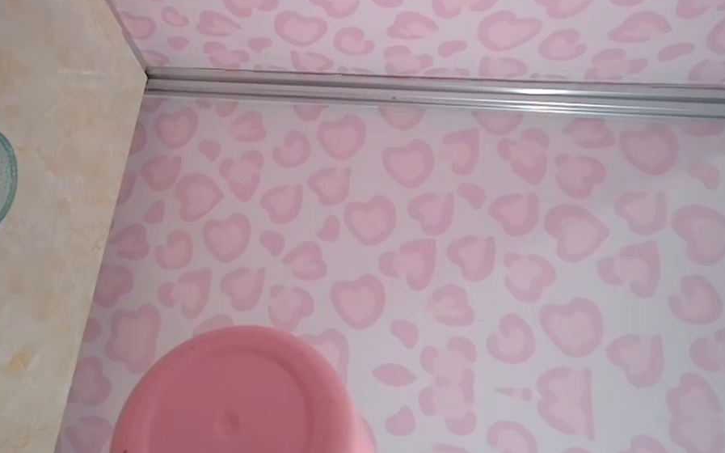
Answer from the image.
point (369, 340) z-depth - 73.1 cm
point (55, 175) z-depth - 55.8 cm
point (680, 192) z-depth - 79.9 cm
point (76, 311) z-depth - 63.2 cm
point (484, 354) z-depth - 72.9 cm
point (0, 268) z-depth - 48.2 cm
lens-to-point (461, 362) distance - 72.6 cm
